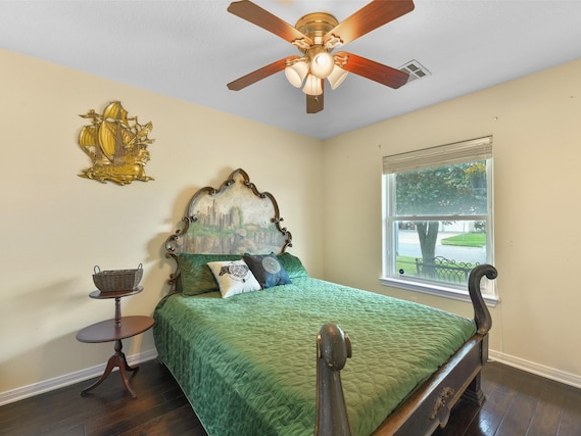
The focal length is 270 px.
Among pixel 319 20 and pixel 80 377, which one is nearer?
pixel 319 20

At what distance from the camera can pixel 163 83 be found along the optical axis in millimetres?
2479

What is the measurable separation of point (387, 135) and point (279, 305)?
2.42 meters

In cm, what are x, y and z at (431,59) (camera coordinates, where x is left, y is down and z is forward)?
(-109, -123, 210)

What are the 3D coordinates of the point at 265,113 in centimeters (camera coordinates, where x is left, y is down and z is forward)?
(28, -121, 317)

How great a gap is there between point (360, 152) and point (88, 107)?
2963 millimetres

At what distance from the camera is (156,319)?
96.2 inches

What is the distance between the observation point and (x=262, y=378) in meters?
1.24

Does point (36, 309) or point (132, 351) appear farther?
point (132, 351)

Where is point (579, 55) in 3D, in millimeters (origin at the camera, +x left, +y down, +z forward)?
(-2200, -1236, 2054)

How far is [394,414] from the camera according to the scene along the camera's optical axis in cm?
112

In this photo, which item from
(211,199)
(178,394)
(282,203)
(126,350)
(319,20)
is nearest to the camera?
(319,20)

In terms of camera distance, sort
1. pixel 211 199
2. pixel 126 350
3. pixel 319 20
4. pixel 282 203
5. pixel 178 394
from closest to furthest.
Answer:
pixel 319 20, pixel 178 394, pixel 126 350, pixel 211 199, pixel 282 203

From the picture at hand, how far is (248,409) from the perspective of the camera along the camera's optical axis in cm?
119

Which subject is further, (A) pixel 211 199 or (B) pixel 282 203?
(B) pixel 282 203

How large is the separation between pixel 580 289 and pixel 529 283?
30cm

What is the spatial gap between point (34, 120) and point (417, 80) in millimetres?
3155

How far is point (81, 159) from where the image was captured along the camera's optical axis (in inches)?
90.0

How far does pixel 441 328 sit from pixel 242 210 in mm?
2277

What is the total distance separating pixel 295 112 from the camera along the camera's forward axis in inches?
124

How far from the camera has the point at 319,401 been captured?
2.86ft

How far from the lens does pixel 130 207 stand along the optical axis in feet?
8.23

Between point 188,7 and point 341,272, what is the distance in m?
3.31
